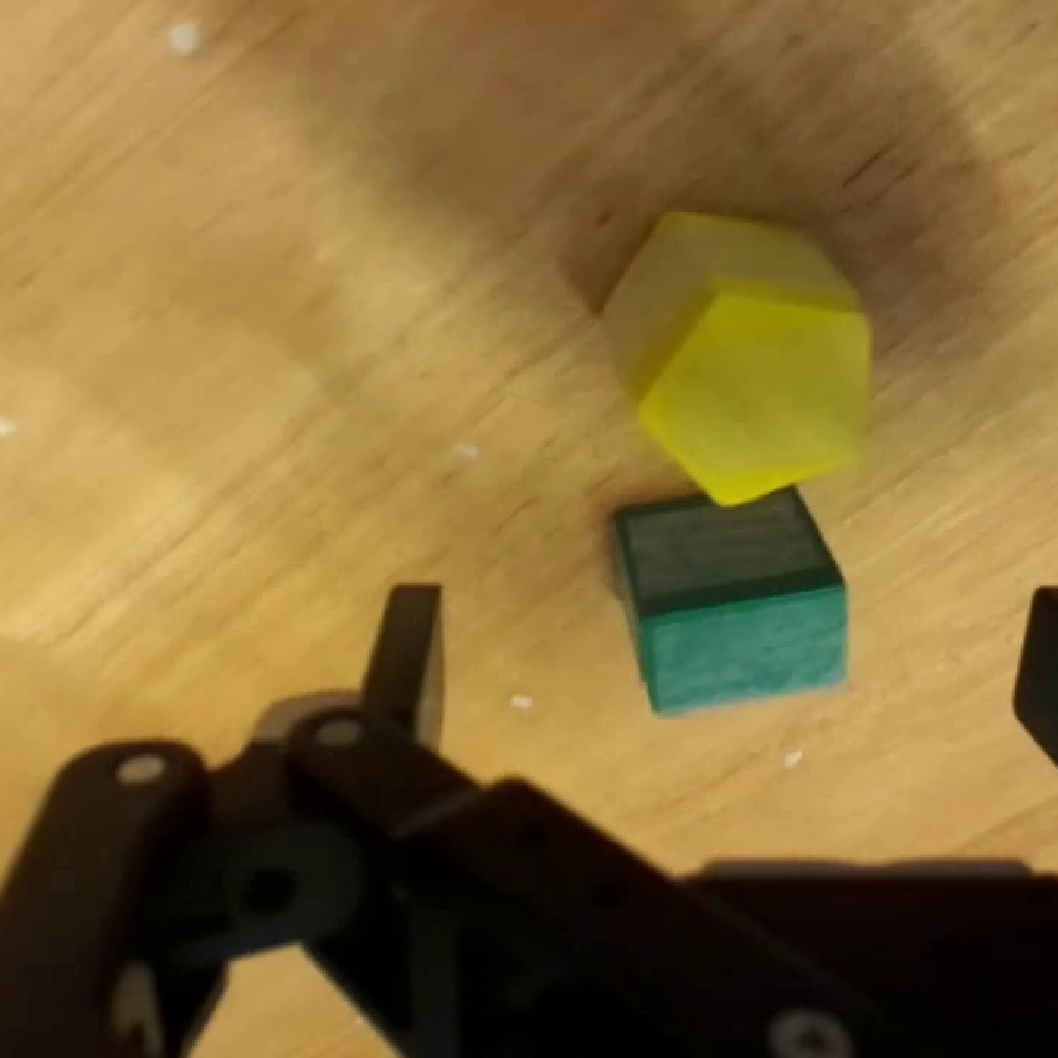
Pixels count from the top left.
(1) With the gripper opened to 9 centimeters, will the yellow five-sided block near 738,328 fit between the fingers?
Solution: Yes
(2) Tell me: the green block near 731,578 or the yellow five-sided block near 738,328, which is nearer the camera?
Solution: It's the yellow five-sided block.
